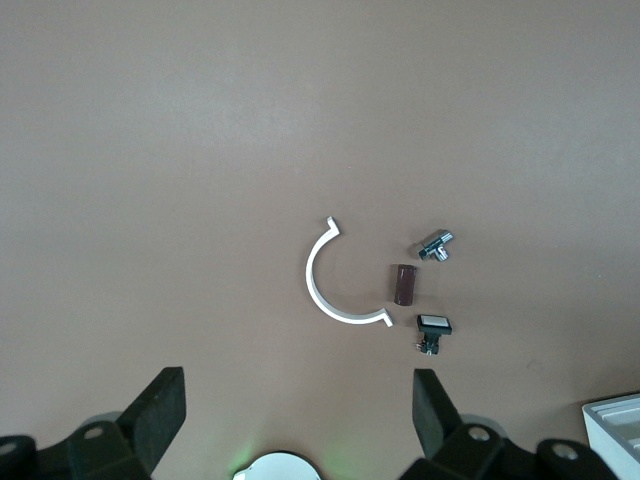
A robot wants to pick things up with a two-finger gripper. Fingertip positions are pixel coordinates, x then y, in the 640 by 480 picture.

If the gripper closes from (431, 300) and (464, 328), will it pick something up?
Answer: No

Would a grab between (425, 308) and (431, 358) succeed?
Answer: Yes

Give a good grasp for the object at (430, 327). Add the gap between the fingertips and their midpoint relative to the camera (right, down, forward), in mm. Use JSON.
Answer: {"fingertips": [[432, 358], [433, 308]], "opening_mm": 89, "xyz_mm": [181, 147, 635]}

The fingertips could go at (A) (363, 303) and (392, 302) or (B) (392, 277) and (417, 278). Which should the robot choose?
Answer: B

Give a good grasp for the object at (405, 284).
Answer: [[389, 281], [418, 284]]

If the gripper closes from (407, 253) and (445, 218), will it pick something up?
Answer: No

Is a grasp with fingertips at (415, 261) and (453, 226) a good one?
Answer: Yes

